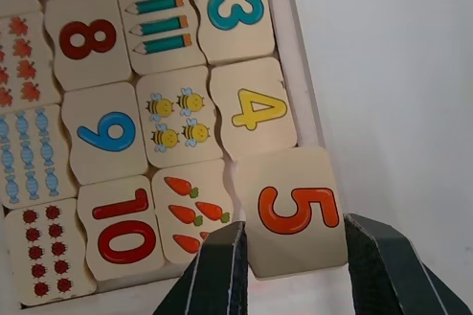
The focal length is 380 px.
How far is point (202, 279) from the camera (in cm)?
7.4
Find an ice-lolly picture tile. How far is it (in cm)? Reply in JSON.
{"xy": [45, 238], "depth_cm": 13.8}
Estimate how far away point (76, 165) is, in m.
0.138
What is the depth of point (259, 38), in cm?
14.0
